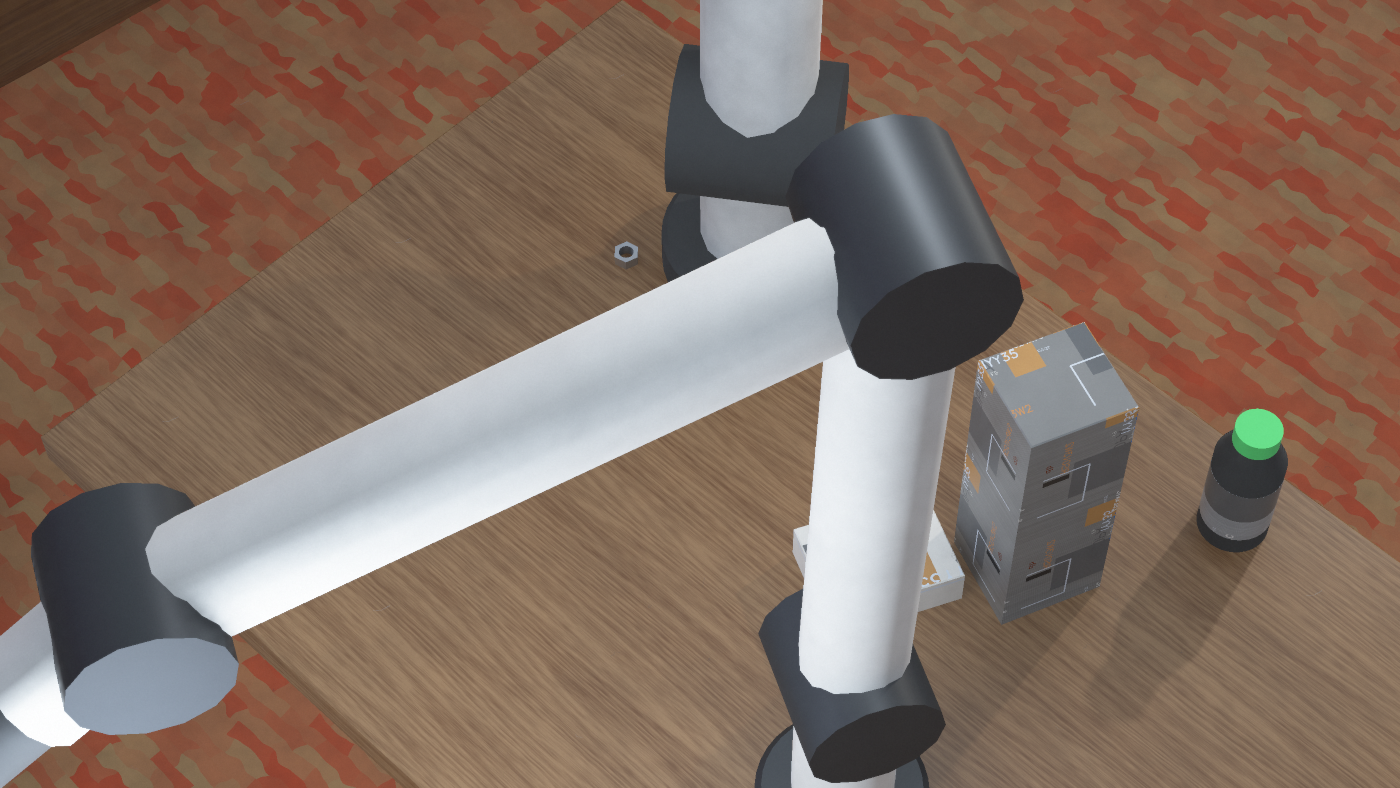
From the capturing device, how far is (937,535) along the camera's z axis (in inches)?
68.76

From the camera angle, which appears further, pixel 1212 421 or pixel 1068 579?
pixel 1212 421

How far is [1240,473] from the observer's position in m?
1.71

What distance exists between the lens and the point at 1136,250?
284.0 cm

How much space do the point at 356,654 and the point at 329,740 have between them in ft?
2.66

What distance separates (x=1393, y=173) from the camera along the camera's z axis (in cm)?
289.7

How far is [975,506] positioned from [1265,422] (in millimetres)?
187

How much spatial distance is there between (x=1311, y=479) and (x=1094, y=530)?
1.05 m

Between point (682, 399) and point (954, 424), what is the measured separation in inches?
25.61

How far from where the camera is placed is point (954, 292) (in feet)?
3.85

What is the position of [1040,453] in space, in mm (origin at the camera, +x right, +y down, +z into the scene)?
(198, 35, 1585)

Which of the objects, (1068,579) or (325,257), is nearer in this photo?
(1068,579)

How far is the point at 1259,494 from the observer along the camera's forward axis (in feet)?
5.63

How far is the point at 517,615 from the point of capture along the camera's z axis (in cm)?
174.9

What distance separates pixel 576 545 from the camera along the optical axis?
70.03 inches

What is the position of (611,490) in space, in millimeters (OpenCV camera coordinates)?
(-58, 64, 1803)
